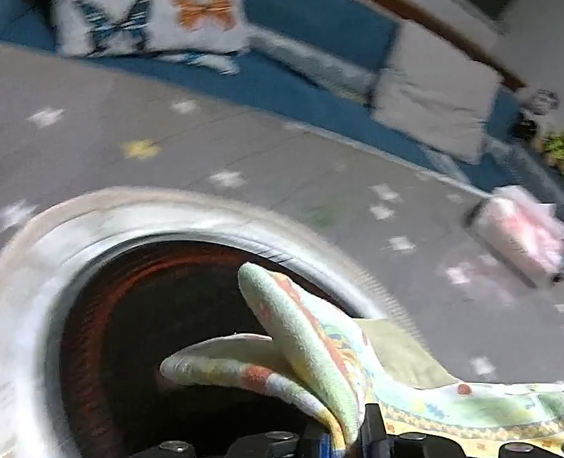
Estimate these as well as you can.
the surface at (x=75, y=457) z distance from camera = 0.18 m
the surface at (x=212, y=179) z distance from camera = 0.39 m
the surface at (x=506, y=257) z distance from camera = 0.56 m
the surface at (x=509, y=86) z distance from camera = 2.59 m
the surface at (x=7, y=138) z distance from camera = 0.31 m
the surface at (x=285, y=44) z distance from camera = 1.77 m
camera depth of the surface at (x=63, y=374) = 0.21 m
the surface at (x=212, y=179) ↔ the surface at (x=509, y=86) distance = 2.72 m
